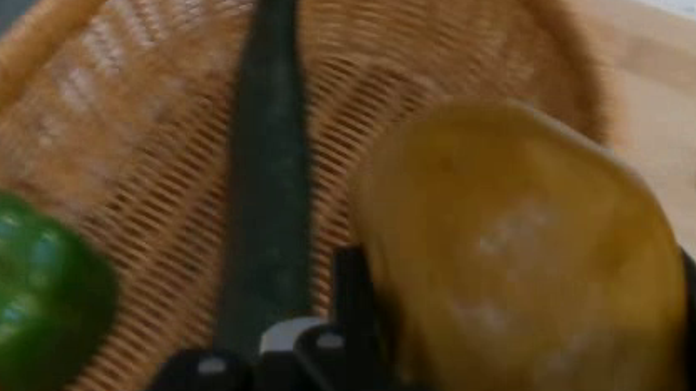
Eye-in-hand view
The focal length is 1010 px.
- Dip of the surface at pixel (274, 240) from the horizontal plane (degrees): 12
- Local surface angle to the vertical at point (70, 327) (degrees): 5
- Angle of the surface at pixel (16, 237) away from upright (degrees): 74
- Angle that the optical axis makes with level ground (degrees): 55
